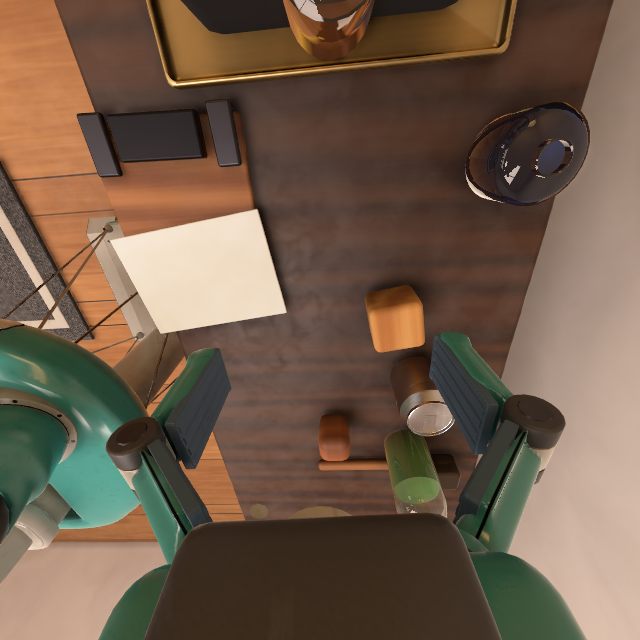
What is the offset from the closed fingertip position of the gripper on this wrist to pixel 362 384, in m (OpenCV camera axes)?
(0.062, 0.080, 0.307)

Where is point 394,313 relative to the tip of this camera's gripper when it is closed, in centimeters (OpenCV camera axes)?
(7.8, -2.6, 17.9)

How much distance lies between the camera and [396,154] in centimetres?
29.3

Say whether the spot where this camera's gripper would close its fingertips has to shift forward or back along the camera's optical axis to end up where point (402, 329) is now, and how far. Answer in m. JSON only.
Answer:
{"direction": "forward", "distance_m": 0.188}

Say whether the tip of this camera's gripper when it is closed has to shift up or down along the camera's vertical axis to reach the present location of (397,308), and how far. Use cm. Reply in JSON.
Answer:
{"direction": "up", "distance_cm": 3.2}

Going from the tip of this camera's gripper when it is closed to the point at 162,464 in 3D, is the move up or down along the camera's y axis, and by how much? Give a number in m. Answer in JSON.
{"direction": "down", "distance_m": 0.021}

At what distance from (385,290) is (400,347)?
0.238ft

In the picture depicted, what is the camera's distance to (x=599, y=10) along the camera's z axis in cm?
23.9

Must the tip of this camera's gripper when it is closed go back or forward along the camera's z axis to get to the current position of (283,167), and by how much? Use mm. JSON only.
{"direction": "forward", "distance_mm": 167}

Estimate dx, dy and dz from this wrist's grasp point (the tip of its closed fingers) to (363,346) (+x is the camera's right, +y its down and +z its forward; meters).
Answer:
(0.059, 0.019, 0.273)

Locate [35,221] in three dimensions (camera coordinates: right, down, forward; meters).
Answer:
(-1.171, -0.405, 1.175)

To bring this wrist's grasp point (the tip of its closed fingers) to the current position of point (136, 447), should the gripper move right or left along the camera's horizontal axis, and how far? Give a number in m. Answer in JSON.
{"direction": "left", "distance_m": 0.058}

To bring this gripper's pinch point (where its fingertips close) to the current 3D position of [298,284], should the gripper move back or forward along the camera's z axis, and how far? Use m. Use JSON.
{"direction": "forward", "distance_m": 0.230}

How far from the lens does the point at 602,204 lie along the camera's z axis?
0.746 meters

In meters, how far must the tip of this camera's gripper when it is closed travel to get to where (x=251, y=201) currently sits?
0.242

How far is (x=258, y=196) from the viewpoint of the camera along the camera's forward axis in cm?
31.6

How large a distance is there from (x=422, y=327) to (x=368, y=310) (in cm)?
6.3

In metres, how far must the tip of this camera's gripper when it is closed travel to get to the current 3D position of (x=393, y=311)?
0.197

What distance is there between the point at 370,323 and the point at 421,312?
57 mm

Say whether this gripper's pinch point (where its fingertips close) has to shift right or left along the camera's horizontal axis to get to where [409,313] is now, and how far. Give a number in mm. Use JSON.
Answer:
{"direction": "right", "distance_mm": 95}
